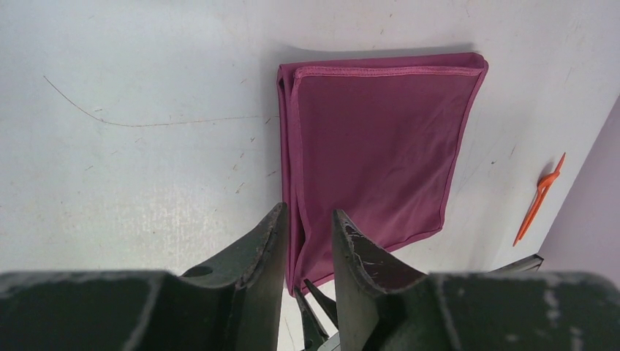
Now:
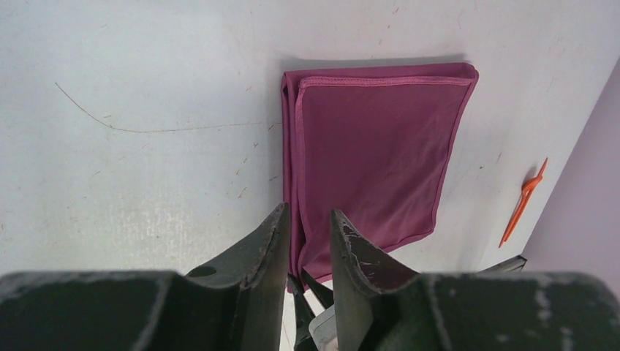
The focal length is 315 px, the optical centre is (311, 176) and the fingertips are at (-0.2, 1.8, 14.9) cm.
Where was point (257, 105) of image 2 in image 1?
[253, 98]
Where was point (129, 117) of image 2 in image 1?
[121, 111]
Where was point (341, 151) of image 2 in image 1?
[342, 145]
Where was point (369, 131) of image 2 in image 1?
[371, 125]
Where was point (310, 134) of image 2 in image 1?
[308, 127]
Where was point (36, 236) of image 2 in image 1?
[31, 231]
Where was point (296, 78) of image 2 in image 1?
[291, 69]
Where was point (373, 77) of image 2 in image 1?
[375, 67]
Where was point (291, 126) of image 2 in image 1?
[288, 119]
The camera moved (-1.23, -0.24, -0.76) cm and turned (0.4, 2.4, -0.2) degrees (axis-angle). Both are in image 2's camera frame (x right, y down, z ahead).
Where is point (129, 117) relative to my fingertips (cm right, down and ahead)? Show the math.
Match in image 1: (121, 111)
Lens distortion: small
Corrected for the turn = (121, 111) rotated by (-0.4, -2.4, 0.2) degrees = (103, 111)
Shift in x = 103 - 129 = -26 px
Pixels from centre = 103 - 311 = -208 px
Depth = (focal length * move right - pixels from centre * move ahead) / shift = (315 * (-1.23) - (-208) * (-0.76)) / (-26) = (-387.45 - 158.08) / (-26) = -545.53 / (-26) = 21.0 cm
Right of the camera = (x - centre x) * depth / focal length = (129 - 311) * 21.0 / 315 = -12.1 cm
Down from the camera = (y - centre y) * depth / focal length = (117 - 176) * 21.0 / 315 = -3.9 cm
Offset = (right, down, depth) - fingertips = (-12.1, -3.9, 21.0) - (-0.2, 1.8, 14.9) = (-11.9, -5.7, 6.1) cm
Between the fingers? no
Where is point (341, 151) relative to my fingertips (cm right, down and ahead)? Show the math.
Match in image 1: (342, 145)
Lens distortion: small
Corrected for the turn = (342, 145) rotated by (-0.4, -2.4, 0.2) degrees = (329, 147)
Shift in x = 329 - 341 = -12 px
Pixels from centre = 329 - 311 = 18 px
Depth = (focal length * move right - pixels from centre * move ahead) / shift = (315 * (-1.23) - 18 * (-0.76)) / (-12) = (-387.45 - (-13.68)) / (-12) = -373.77 / (-12) = 31.1 cm
Right of the camera = (x - centre x) * depth / focal length = (341 - 311) * 31.1 / 315 = 3.0 cm
Down from the camera = (y - centre y) * depth / focal length = (151 - 176) * 31.1 / 315 = -2.5 cm
Offset = (right, down, depth) - fingertips = (3.0, -2.5, 31.1) - (-0.2, 1.8, 14.9) = (3.2, -4.3, 16.2) cm
Between the fingers? no
